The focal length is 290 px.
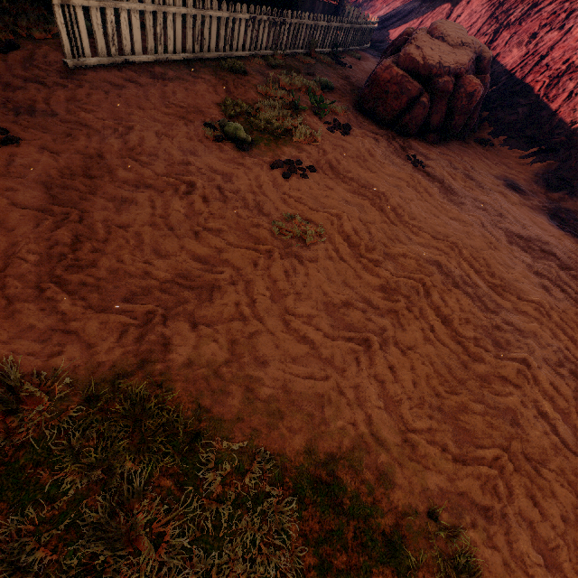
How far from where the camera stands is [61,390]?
1864 mm

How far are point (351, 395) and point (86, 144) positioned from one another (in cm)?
409

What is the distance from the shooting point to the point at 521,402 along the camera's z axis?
288 centimetres

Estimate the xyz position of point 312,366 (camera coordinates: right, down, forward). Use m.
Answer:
(0.21, 0.67, 2.49)

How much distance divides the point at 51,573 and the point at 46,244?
7.54 ft

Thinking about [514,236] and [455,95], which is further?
[455,95]

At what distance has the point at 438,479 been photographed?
2.17 m

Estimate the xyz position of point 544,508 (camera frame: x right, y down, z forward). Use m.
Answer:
(1.99, 1.71, 2.26)

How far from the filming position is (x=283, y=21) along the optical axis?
25.7 ft

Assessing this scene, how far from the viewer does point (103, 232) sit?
8.98 feet

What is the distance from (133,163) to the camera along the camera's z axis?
3494 millimetres

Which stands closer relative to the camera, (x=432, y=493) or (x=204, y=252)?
(x=432, y=493)

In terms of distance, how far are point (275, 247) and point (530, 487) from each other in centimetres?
309

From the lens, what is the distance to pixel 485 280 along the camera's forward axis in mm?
4102

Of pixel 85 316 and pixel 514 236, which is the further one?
pixel 514 236

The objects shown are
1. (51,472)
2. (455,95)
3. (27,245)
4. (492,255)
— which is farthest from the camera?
(455,95)

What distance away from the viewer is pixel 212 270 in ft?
9.30

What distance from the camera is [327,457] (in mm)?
2055

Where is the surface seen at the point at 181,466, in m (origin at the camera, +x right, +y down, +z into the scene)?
(-0.66, 1.09, 1.78)

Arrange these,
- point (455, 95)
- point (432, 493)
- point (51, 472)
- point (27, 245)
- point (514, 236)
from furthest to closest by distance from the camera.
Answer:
point (455, 95), point (514, 236), point (27, 245), point (432, 493), point (51, 472)

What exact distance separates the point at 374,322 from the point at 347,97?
7412 mm

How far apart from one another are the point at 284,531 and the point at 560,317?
4572 mm

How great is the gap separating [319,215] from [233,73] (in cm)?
489
